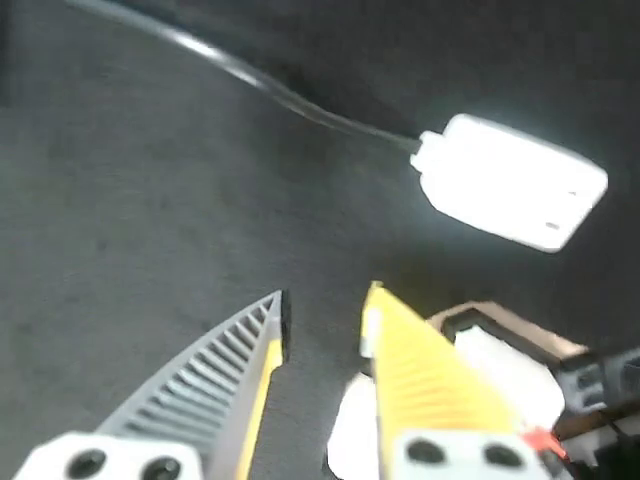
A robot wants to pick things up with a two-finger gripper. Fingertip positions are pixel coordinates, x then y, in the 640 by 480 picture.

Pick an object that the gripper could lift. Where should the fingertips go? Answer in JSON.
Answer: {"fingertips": [[470, 255], [565, 106]]}

